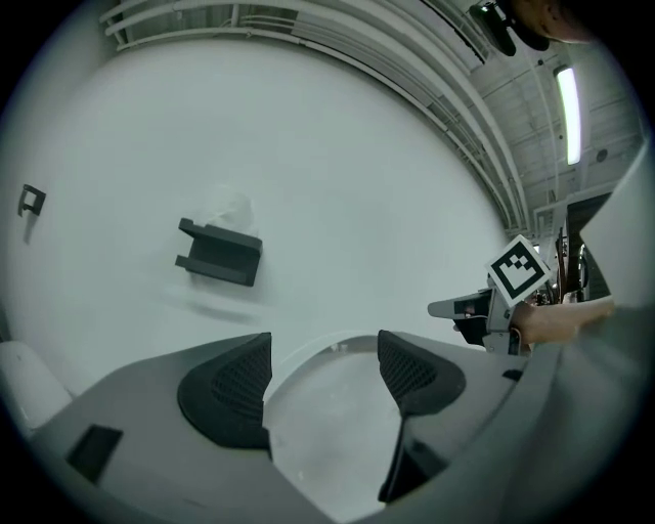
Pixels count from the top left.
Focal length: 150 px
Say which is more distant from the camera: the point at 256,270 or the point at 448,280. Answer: the point at 448,280
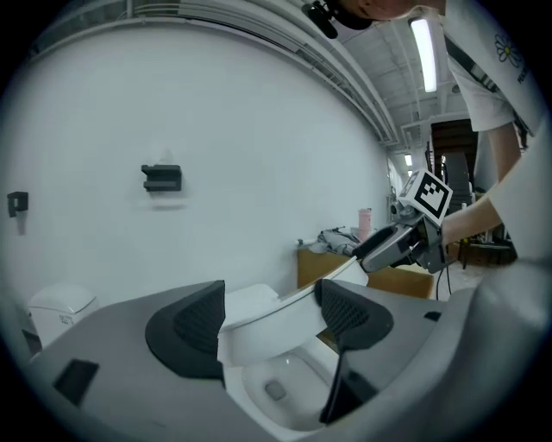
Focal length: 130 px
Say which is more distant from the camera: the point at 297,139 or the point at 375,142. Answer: the point at 375,142
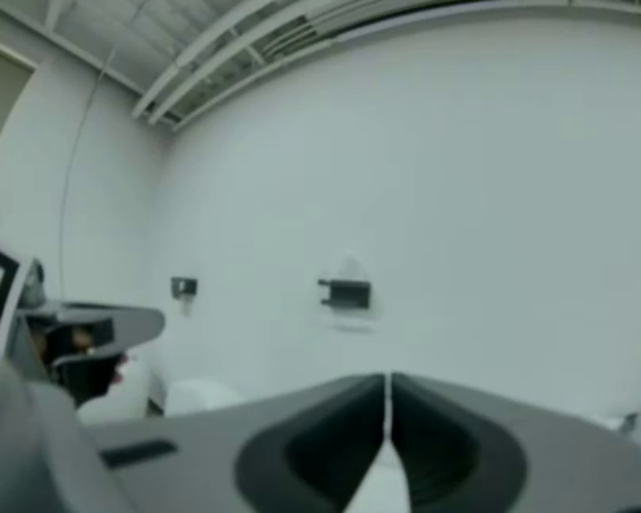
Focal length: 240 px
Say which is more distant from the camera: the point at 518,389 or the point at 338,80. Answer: the point at 338,80
